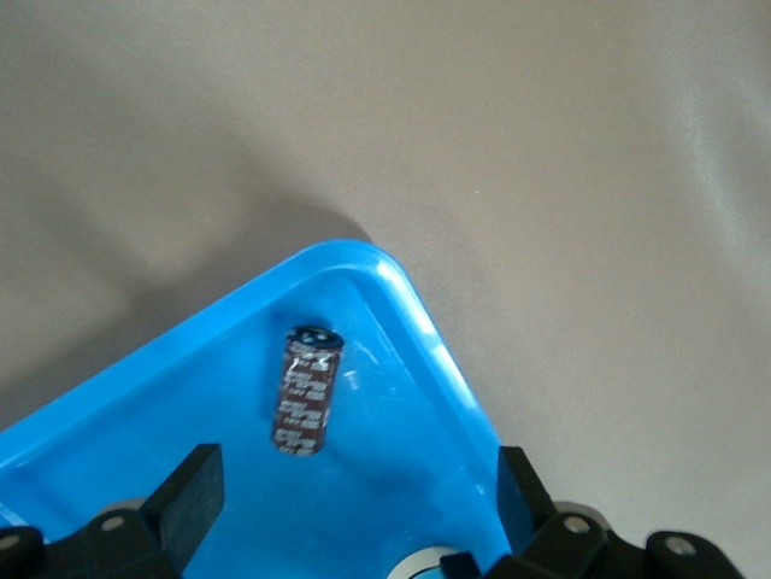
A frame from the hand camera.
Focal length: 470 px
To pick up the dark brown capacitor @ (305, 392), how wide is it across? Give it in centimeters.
It measures about 2.5 cm.
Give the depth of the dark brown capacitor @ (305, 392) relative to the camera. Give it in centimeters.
Somewhere near 22.8 cm.
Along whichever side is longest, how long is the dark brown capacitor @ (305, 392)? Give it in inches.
Looks like 2.6 in.
